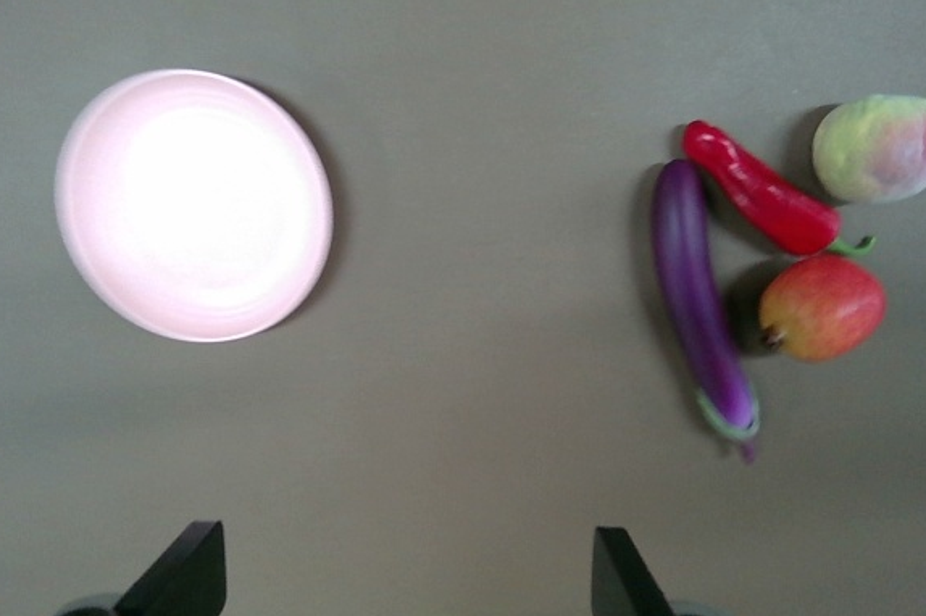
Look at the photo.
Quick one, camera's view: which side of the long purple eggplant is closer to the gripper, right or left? left
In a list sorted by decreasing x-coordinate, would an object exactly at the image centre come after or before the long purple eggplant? after
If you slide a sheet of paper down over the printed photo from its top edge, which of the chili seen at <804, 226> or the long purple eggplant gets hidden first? the chili
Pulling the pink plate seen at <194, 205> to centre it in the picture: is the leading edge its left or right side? right
